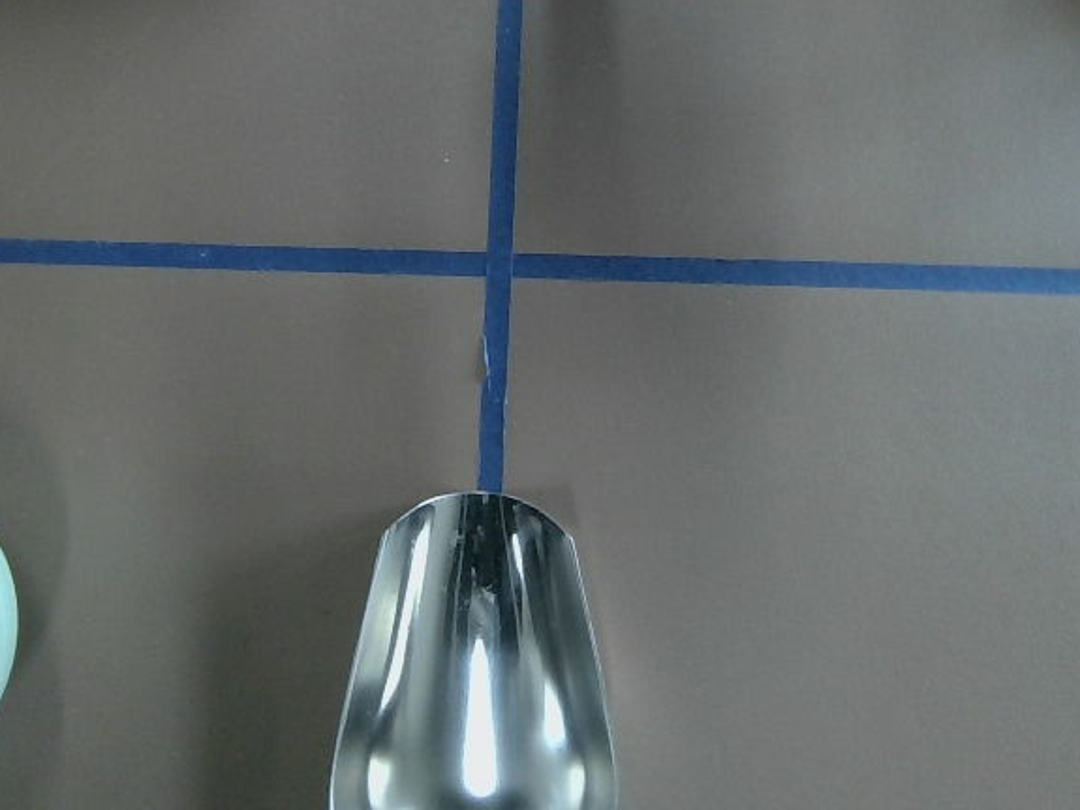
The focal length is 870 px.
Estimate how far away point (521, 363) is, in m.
0.341
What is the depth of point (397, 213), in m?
0.346
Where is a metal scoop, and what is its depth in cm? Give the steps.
Location: (476, 711)
Edges: (357, 651), (594, 651)
Size in the image = 594 - 357 = 237 px
True size: about 8.7 cm
Depth = focal length * true size / size in the image = 870 * 8.7 / 237 = 31.9 cm
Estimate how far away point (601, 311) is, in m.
0.341
